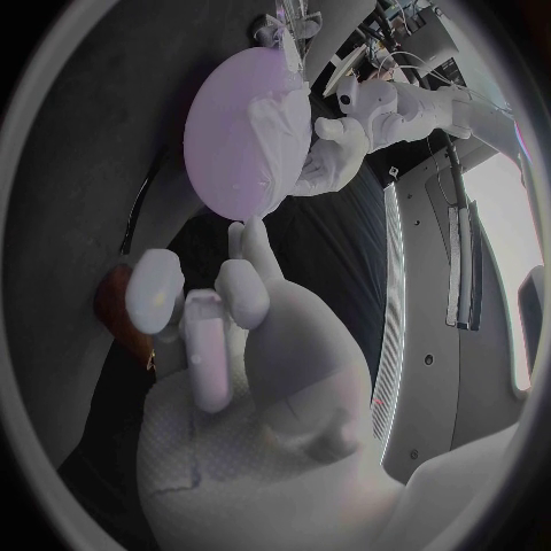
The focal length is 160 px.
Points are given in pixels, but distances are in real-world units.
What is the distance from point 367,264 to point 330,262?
58.5cm

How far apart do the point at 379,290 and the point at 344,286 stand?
61.7 cm

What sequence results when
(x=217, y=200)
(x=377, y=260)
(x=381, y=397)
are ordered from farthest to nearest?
(x=377, y=260)
(x=381, y=397)
(x=217, y=200)

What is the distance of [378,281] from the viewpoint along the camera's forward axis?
56.06 inches

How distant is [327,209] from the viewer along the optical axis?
1239 mm

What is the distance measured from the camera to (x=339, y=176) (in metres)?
0.243

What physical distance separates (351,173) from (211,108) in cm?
25.1

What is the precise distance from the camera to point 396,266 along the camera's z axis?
1.511m

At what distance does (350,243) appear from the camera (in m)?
1.297

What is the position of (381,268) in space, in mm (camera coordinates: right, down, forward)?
(1261, -63, 1515)

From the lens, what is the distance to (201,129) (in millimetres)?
122

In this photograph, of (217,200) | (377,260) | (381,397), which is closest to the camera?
(217,200)

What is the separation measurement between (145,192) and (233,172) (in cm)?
12.7

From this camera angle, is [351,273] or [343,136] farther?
[351,273]

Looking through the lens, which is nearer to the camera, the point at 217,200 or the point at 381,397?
the point at 217,200

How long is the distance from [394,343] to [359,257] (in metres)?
0.785

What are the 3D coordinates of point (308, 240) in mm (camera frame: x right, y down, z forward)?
(255, -194, 1061)

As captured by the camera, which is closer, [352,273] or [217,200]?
[217,200]

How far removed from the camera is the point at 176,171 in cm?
19.5

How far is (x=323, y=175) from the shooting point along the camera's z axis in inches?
9.70

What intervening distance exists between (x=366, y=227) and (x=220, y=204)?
1.777 meters

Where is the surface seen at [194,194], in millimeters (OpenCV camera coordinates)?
(-173, -144, 303)

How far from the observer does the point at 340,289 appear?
1117mm
